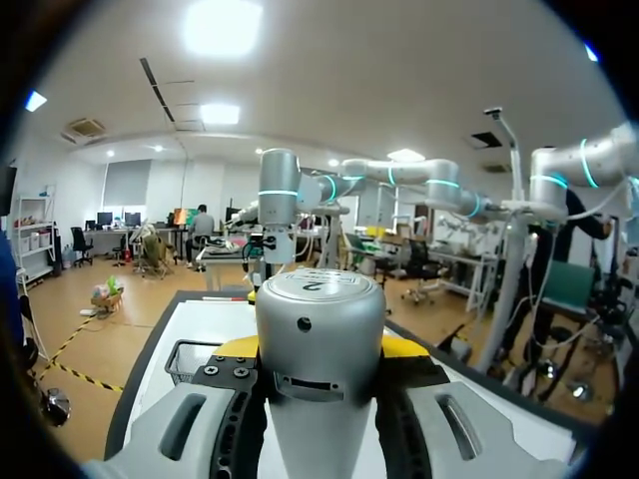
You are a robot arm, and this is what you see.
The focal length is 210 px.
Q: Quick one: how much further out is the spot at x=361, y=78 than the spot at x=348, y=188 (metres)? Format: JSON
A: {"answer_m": 0.89}
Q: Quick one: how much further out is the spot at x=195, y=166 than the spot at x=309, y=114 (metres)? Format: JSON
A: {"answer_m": 1.31}
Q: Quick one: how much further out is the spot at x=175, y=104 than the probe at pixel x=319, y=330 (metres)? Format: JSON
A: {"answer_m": 1.81}
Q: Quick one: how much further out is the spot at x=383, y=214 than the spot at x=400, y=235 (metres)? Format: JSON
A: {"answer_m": 0.70}
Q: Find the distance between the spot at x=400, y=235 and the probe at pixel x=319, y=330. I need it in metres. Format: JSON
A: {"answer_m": 4.61}
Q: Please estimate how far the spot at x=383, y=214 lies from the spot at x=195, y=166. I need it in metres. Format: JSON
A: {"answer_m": 4.74}
